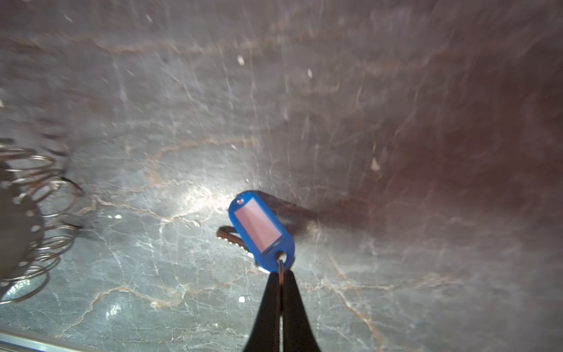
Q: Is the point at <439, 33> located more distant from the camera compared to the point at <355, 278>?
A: No.
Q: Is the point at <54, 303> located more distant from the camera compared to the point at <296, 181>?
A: Yes.
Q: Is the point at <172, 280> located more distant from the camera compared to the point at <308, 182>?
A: Yes.
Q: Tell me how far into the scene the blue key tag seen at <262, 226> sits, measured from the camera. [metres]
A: 0.112
